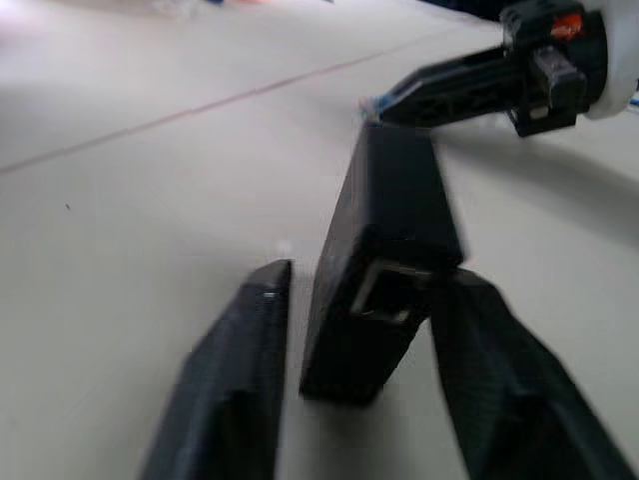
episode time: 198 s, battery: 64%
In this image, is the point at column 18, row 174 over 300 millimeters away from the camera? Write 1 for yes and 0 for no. 0
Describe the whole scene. Two dark gripper fingers reach in from the bottom of the view, on either side of a black box-shaped object with a squarish opening at its near end. Another black gripper on a white arm comes in from the upper right, over a pale surface with a thin reddish line across it.
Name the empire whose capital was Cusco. The Inca Empire
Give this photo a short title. Two grippers at work
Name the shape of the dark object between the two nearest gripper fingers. A rectangular block
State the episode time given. The episode time is 198 s.
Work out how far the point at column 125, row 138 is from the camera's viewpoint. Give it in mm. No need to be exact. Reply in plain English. It's 182 millimeters away.
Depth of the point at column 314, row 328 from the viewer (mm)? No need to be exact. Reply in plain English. I'd estimate 99 millimeters.
